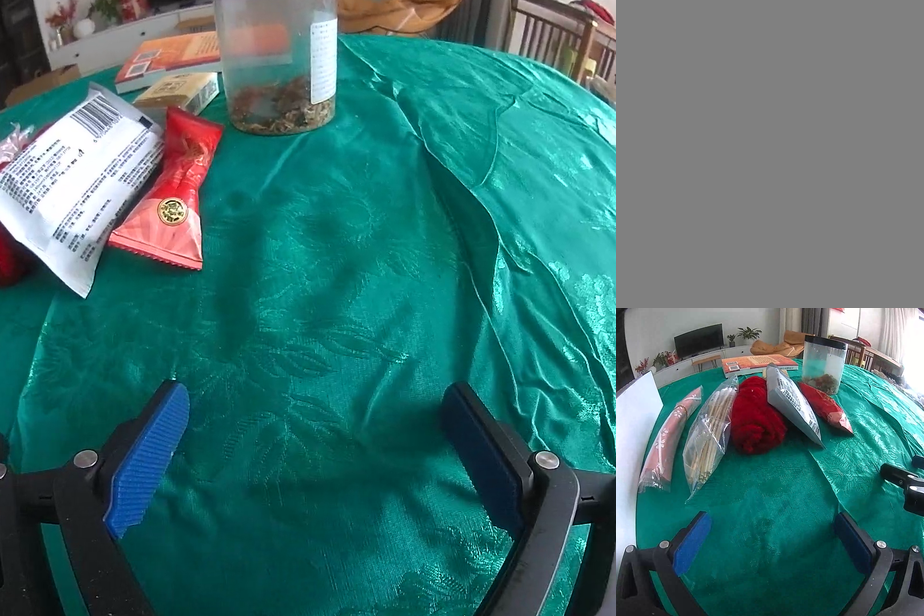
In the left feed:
distance from the pouch at (77, 181) to the small box at (180, 89) is roughly six inches
Comparing how far point (594, 355) and point (151, 158) are from the camera, the nearer is point (594, 355).
Given the small box at (180, 89) and the pouch at (77, 181), the farther one from the lens is the small box.
